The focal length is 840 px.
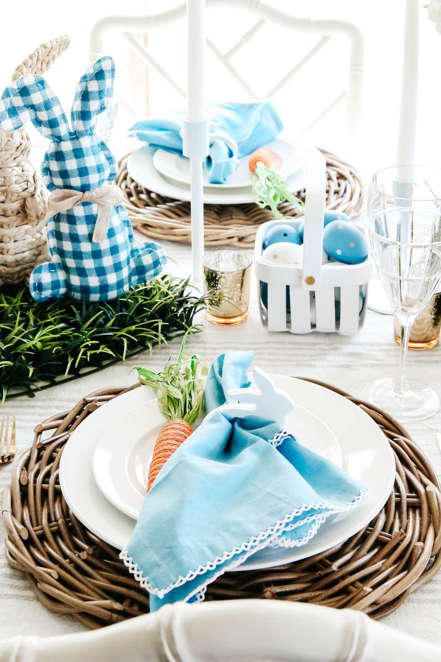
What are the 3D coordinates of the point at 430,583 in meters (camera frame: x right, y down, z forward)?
(0.16, 0.19, 0.65)

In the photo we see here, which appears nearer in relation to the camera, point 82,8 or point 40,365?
point 40,365

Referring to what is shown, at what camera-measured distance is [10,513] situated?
710mm

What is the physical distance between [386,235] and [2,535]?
46 centimetres

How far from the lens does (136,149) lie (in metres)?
1.45

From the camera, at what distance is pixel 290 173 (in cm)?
130

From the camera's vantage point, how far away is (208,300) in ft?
3.36

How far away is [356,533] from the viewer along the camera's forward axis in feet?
2.19

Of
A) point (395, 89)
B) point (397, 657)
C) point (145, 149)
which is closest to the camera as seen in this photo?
point (397, 657)

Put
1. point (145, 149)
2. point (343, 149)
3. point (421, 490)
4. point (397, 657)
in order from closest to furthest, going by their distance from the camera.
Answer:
1. point (397, 657)
2. point (421, 490)
3. point (145, 149)
4. point (343, 149)

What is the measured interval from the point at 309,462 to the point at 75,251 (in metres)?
0.44

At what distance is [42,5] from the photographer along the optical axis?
315 cm

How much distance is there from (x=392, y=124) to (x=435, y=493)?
235 centimetres

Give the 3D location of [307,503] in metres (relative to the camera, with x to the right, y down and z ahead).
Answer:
(0.06, 0.13, 0.63)

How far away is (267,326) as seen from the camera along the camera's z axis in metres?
1.01

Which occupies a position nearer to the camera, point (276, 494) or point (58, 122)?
point (276, 494)

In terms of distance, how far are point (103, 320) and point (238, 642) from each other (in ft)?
2.24

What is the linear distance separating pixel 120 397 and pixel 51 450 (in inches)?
3.4

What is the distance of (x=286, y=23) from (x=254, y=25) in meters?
0.09

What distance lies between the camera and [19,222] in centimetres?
104

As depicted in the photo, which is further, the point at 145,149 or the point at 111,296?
the point at 145,149

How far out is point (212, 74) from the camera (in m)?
2.85

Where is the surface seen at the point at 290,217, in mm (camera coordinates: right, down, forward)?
(103, -166, 1218)
